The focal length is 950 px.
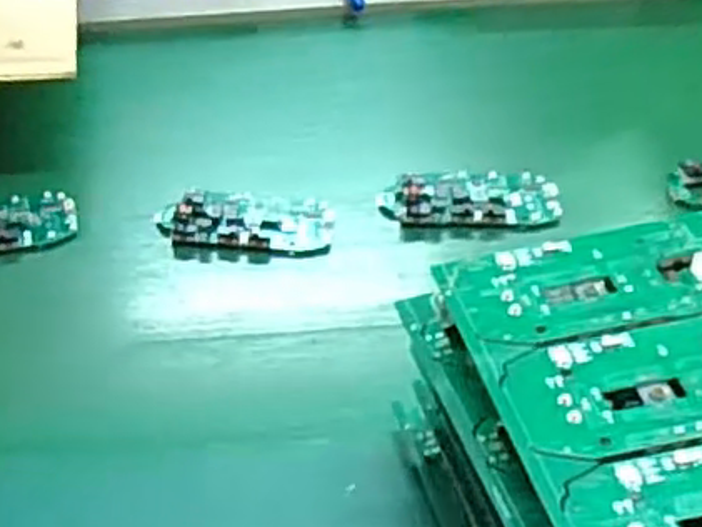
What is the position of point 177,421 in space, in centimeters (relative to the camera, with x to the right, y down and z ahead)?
(-8.0, 7.2, 42.3)

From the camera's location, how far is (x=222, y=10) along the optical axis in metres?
0.679

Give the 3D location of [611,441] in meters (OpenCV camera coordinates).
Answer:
(0.078, 0.055, 0.308)

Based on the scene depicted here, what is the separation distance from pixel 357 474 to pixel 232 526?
6.0cm

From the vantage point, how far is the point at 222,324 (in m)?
0.476

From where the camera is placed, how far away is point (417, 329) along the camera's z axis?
36.8 centimetres

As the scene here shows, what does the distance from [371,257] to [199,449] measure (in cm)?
16.3

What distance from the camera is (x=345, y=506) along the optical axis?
0.396 m

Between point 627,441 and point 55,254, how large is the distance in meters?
0.319

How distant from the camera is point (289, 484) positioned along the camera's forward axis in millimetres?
400

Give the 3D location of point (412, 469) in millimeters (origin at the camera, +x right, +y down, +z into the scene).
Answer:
(24, 88, 409)

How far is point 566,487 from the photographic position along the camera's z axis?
295mm

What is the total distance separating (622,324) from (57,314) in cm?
27.6

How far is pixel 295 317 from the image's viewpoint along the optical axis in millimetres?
486

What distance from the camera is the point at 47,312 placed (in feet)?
1.560

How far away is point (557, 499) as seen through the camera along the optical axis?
29.3 cm

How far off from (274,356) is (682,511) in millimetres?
217

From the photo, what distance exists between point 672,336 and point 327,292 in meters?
0.203
